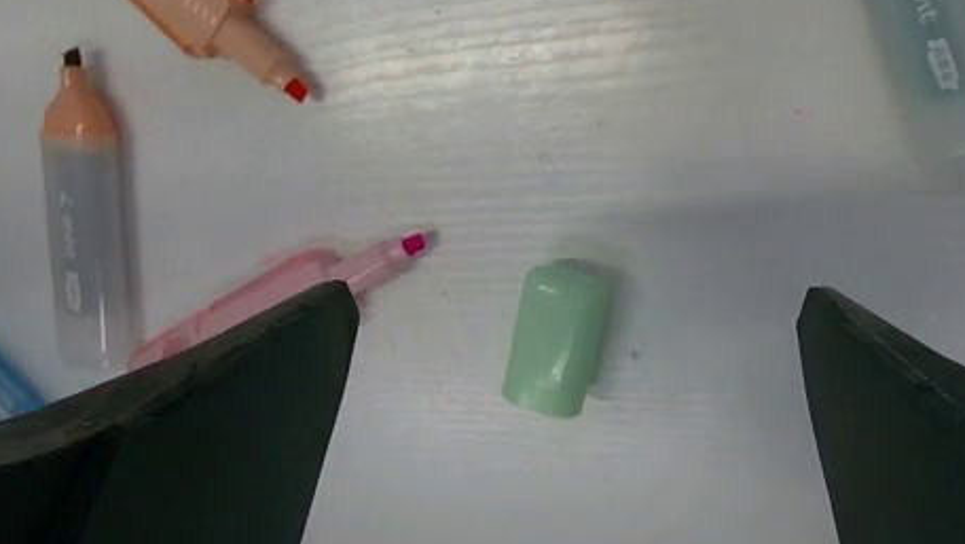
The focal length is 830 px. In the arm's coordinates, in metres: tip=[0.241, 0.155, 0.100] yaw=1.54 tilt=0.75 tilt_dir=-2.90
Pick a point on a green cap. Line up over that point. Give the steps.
Green cap: pixel (557, 339)
Going straight down, the gripper lands at: (661, 225)
Error right in the picture ~ -0.026 m
Error up in the picture ~ -0.031 m
Picture right, in the arm's axes = (cos(yaw), sin(yaw)) = (cos(1.54), sin(1.54)) = (0.031, 1.000)
Picture up, in the arm's axes = (-sin(yaw), cos(yaw)) = (-1.000, 0.031)
Move = error right * picture right + error up * picture up = -0.026 * (0.031, 1.000) + (-0.031) * (-1.000, 0.031) = (0.030, -0.027) m
Goal = tip + move = (0.241, 0.155) + (0.030, -0.027) = (0.271, 0.128) m
Length of the move = sqrt(0.030**2 + (-0.027)**2) = 0.040 m
Lined up before moving (within 0.02 m)? 0.040 >= 0.02, so no
